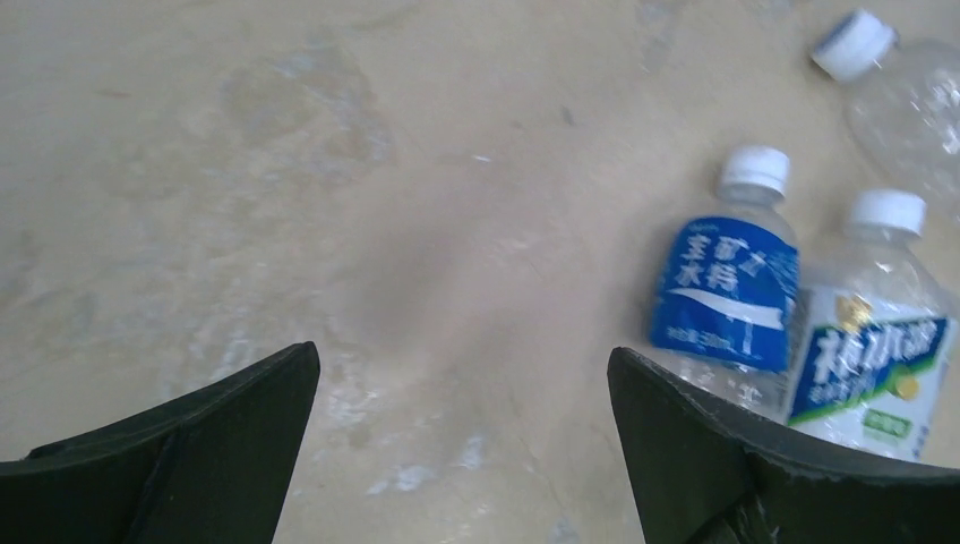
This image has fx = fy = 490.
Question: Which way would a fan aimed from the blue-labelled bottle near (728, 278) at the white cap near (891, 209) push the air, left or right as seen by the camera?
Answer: Right

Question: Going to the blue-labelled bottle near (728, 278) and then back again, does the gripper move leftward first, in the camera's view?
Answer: No

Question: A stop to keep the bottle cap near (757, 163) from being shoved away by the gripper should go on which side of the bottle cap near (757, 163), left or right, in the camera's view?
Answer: Right

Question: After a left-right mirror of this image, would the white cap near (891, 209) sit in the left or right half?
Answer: Left

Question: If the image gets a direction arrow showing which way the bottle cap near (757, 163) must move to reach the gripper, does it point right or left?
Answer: Left

